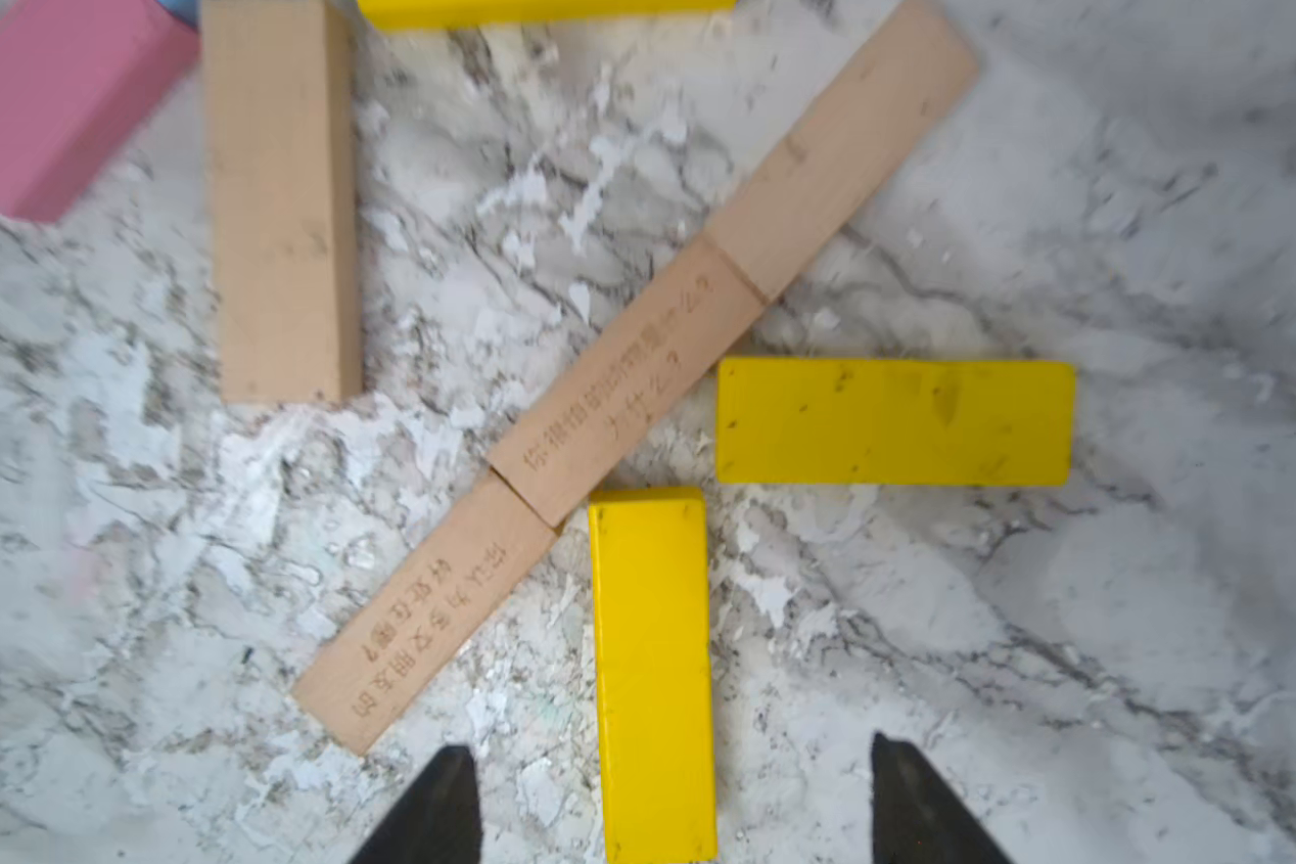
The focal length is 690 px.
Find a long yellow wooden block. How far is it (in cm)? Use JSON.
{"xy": [653, 672], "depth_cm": 17.7}
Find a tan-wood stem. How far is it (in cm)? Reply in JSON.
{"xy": [634, 372], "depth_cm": 17.4}
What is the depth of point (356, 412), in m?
0.18
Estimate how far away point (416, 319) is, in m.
0.18
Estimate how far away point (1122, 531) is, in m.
0.20
